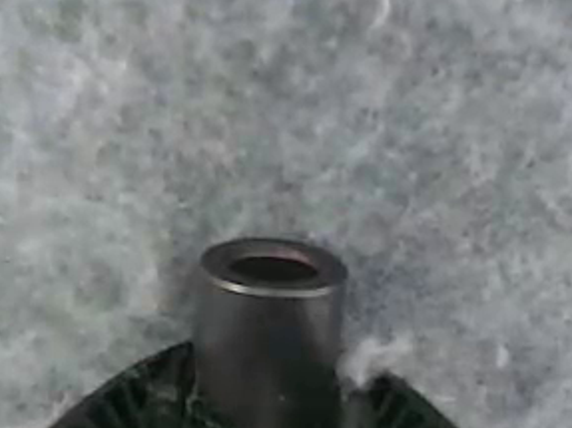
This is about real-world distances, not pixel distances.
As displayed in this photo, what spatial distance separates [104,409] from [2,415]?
0.097 ft

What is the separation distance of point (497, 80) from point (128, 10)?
0.156 ft

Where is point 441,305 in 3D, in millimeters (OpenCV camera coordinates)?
(22, 13, 125)

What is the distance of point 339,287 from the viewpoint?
0.353 feet

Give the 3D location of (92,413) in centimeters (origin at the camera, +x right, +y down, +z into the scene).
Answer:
(-2.3, 2.4, 10.9)

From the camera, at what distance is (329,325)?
0.354ft

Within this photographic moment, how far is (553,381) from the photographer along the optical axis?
0.13m

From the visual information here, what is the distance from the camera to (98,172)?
0.392 ft

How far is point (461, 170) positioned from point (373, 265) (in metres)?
0.02

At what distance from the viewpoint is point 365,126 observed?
0.384 ft

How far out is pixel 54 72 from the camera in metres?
0.12

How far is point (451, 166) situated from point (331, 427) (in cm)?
3.7

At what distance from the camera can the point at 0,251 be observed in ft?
0.40

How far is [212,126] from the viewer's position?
0.12 m

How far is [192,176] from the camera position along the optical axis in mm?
119

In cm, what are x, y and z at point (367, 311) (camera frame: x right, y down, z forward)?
(1.1, 1.4, 12.5)

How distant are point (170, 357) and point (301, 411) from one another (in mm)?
22
